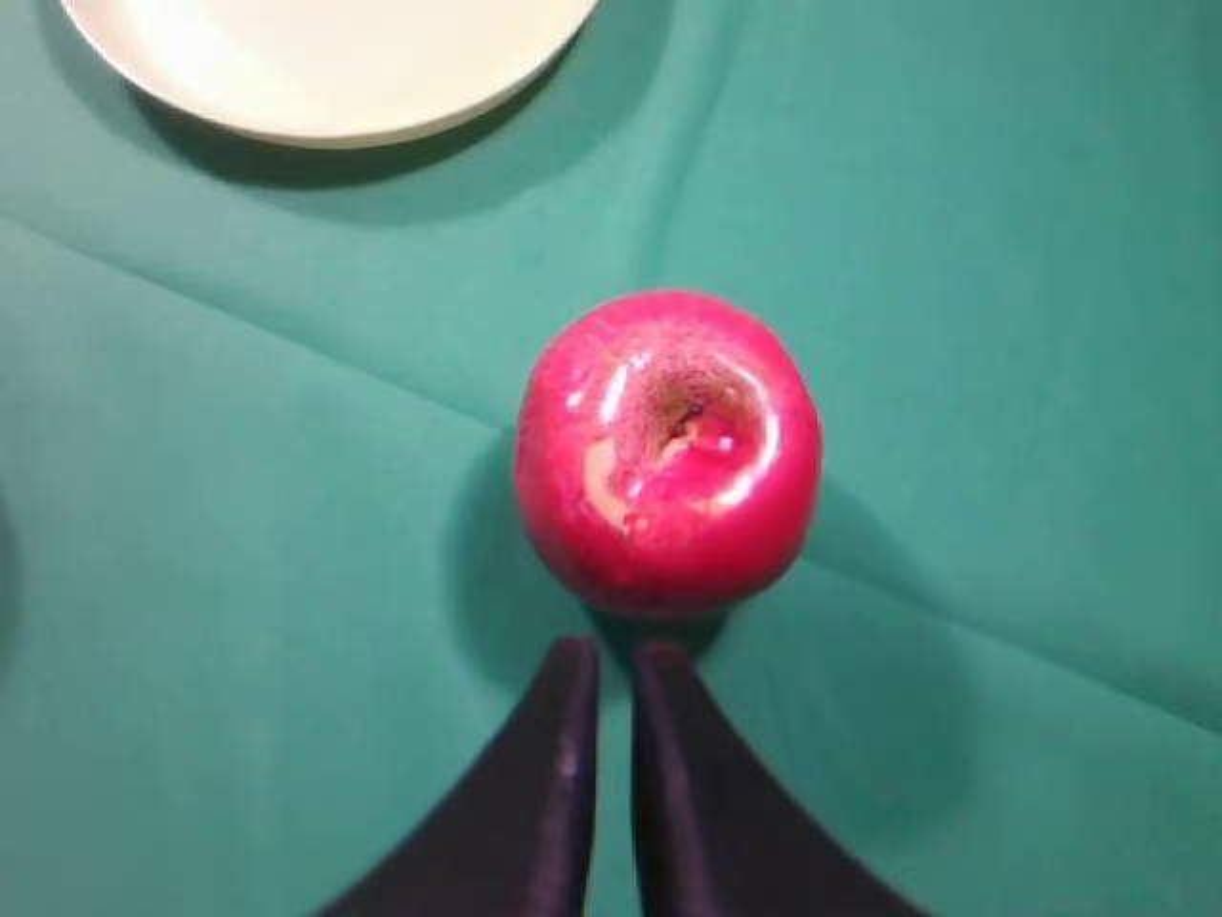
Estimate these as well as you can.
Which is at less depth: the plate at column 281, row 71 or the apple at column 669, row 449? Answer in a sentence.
Comparing how far the plate at column 281, row 71 and the apple at column 669, row 449 are from the camera, the nearer is the apple.
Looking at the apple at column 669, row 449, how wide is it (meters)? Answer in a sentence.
From the image, the width of the apple at column 669, row 449 is estimated at 0.068 meters.
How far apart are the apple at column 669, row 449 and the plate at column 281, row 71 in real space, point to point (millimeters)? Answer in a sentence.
A straight line from the apple at column 669, row 449 to the plate at column 281, row 71 would be 192 millimeters long.
